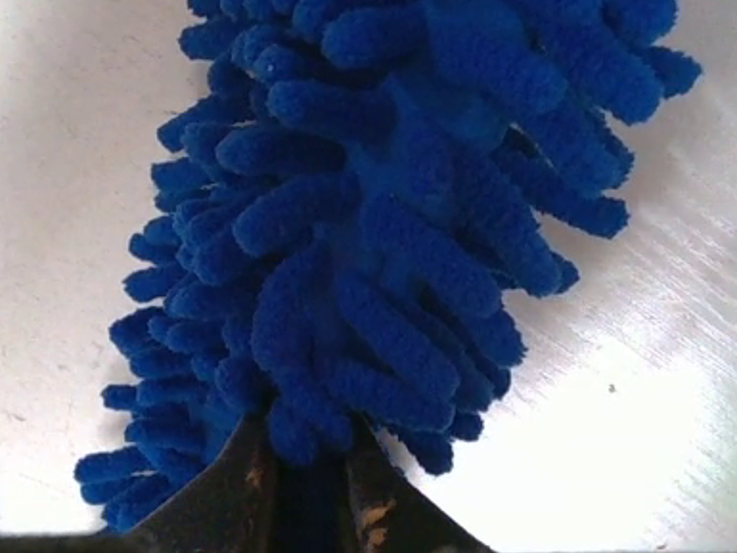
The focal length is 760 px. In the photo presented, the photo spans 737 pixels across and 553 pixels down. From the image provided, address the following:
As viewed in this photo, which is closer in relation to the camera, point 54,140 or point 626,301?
point 626,301

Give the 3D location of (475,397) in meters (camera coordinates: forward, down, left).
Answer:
(0.125, 0.020, -0.018)

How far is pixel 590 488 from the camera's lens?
175 millimetres

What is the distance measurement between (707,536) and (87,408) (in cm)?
15.9

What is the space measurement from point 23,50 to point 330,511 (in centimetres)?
13.4

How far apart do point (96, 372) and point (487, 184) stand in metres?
0.130

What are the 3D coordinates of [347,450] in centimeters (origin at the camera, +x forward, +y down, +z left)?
(11.6, 2.7, 0.3)

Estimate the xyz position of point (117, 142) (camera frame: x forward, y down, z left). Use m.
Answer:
(0.180, -0.032, 0.060)

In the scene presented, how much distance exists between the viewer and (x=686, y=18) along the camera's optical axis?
0.147 meters

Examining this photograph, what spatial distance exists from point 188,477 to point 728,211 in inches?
4.75

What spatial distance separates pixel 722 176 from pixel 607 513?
0.259 ft

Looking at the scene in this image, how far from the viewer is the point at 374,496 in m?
0.095

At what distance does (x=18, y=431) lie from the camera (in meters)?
0.211

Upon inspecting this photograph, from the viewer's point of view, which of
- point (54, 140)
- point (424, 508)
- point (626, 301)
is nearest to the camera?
point (424, 508)

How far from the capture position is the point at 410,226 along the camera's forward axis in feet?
0.373

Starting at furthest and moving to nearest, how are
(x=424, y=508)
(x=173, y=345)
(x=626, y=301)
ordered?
(x=626, y=301)
(x=173, y=345)
(x=424, y=508)

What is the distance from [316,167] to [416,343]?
31mm

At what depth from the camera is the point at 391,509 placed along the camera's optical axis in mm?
91

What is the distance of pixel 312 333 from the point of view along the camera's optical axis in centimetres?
11.6

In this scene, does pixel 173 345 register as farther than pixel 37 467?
No

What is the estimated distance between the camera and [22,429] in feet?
0.690

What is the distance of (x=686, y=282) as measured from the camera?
15.9 cm
